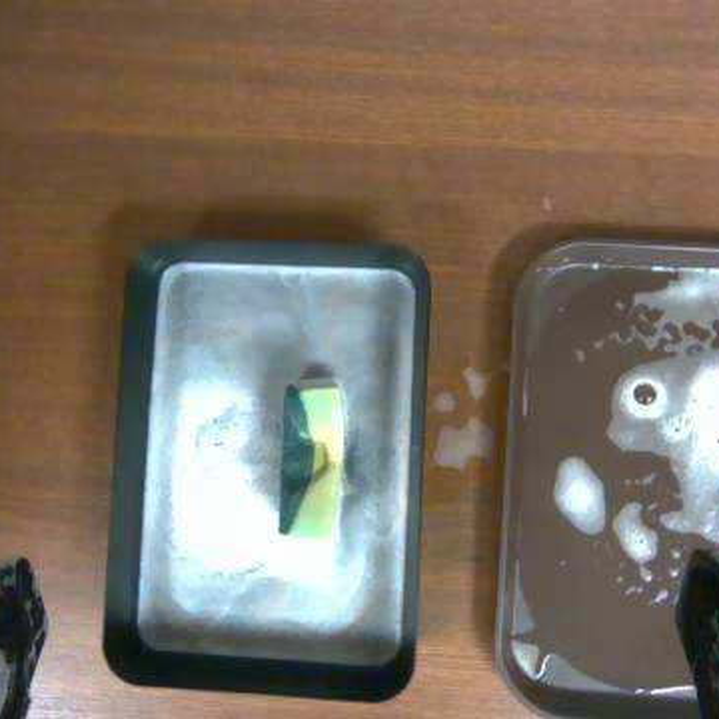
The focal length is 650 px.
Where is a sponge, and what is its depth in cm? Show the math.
Position in the image: (312, 470)
Opposite edges: (309, 537), (315, 380)
Span in the image = √((315 - 309)² + (537 - 380)²) = 157 px
Physical span ≈ 9.2 cm
Distance = focal length × physical span / span in the image = 650 × 9.2 / 157 = 38.1 cm
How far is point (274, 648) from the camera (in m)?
0.41
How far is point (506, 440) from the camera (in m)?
0.42
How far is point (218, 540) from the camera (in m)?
0.42
